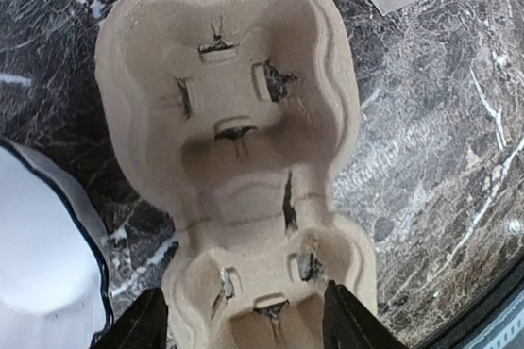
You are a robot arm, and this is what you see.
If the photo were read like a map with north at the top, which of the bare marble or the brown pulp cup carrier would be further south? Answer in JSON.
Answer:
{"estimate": "the bare marble"}
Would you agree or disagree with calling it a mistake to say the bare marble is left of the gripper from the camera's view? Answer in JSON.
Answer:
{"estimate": "agree"}
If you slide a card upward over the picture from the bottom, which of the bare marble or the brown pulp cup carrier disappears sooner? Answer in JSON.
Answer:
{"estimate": "the bare marble"}
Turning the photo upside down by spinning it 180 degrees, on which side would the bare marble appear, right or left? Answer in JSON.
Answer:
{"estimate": "left"}
